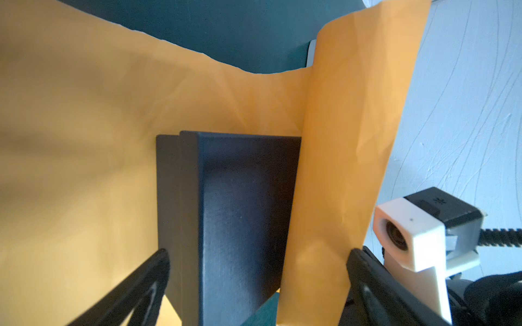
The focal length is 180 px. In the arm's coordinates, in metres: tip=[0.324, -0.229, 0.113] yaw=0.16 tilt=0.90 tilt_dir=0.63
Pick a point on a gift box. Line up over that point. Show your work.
Gift box: at (242, 214)
Going straight down, the gripper lands at: (231, 245)
Offset right in the image ≈ 0.009 m
Offset up in the image ≈ 0.016 m
Image right, in the arm's axes = (cos(yaw), sin(yaw)) = (cos(0.16), sin(0.16)) = (0.987, 0.159)
Image up, in the arm's axes = (-sin(yaw), cos(yaw)) = (-0.159, 0.987)
Move = offset right × image right + offset up × image up = 0.009 × (0.987, 0.159) + 0.016 × (-0.159, 0.987) = (0.006, 0.017) m
Target = tip + move = (0.324, -0.229) + (0.006, 0.017) = (0.330, -0.212) m
Distance to move = √(0.006² + 0.017²) = 0.018 m
Lined up before the move (within 0.02 m)? 0.018 < 0.02, so yes
